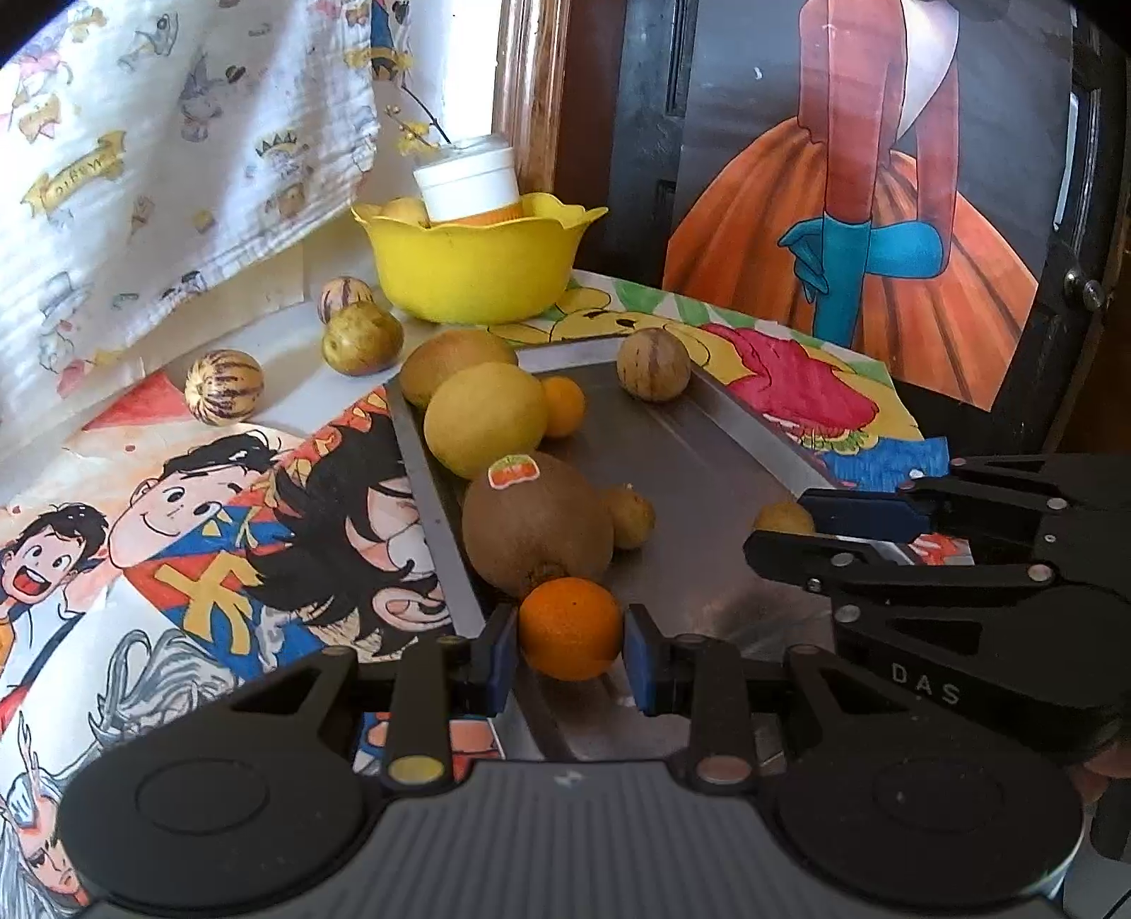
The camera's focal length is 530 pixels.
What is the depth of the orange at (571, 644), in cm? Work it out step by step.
Physical span ≈ 3.1 cm
Endpoints: (571, 577), (571, 682)
Span in pixels = 682 - 577 = 105 px
Depth = focal length · physical span / span in pixels = 530 · 3.1 / 105 = 15.6 cm
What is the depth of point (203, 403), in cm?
25.7
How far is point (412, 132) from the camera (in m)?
0.362
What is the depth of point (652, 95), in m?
0.574
